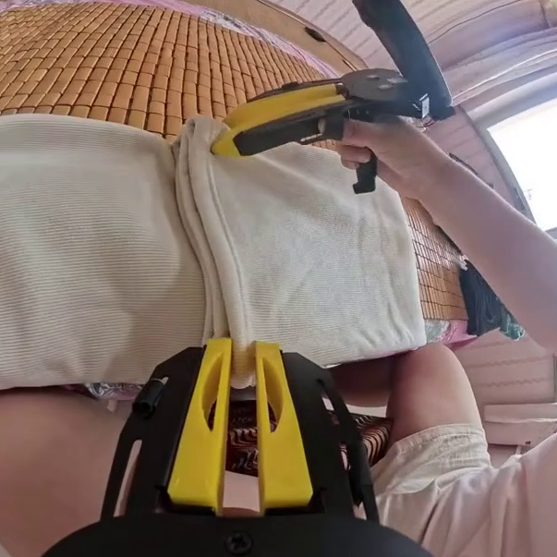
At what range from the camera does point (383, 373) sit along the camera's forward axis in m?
0.597

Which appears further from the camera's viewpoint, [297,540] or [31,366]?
[31,366]

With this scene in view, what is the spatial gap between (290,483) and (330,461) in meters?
0.014

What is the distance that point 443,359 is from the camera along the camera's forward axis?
508mm

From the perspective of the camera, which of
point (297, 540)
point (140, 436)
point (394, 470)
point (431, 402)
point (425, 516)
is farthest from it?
point (431, 402)

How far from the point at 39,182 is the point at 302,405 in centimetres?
23.3

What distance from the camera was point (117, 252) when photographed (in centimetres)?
16.4

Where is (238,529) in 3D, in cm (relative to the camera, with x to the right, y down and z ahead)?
(-0.7, 5.2, 3.7)

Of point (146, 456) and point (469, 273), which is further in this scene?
point (469, 273)

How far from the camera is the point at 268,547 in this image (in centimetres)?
3.4

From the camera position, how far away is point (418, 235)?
0.703 meters

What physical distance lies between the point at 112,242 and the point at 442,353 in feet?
2.147

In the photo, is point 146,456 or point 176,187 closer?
point 146,456

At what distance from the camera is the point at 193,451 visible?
0.060 metres

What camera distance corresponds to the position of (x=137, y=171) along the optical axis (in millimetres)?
201

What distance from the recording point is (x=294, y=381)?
0.301 ft

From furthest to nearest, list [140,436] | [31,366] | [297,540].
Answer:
[31,366], [140,436], [297,540]

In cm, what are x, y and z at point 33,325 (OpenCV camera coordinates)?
(-15.8, 2.1, 12.0)

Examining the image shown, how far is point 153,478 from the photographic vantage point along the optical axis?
1.93 inches

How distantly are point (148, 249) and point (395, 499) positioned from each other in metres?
0.382

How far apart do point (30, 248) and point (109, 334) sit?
8.4cm

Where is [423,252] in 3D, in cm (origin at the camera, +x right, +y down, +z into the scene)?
(40.4, -8.7, 68.2)

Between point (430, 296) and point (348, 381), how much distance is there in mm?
314
